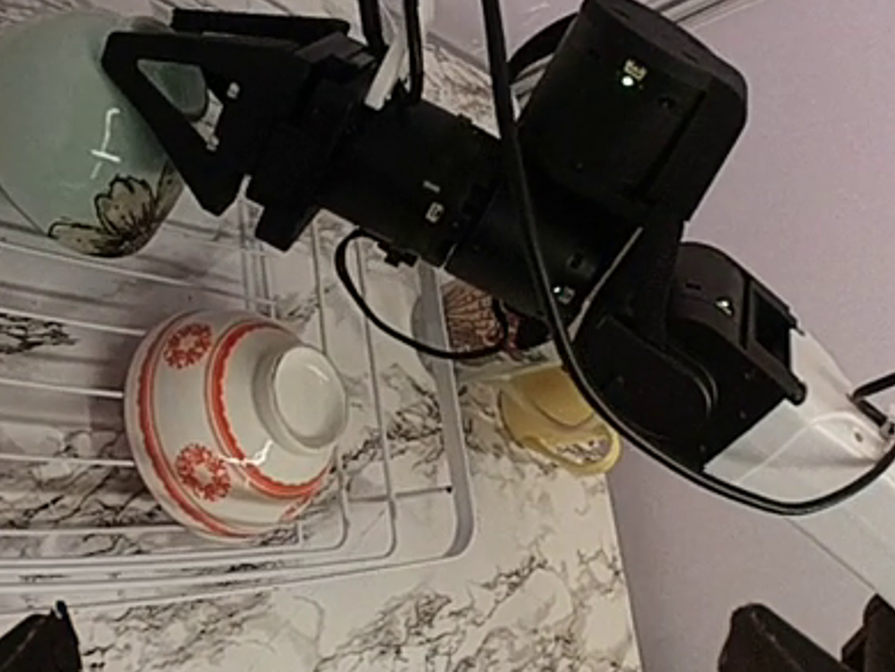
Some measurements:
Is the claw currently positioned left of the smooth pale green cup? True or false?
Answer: False.
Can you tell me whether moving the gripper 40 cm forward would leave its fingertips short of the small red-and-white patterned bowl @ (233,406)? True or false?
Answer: False.
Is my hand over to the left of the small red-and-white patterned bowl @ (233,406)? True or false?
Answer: False.
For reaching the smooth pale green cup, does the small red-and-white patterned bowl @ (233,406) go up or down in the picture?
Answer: Up.
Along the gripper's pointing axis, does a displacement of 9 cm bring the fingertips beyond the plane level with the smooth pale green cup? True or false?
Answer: False.
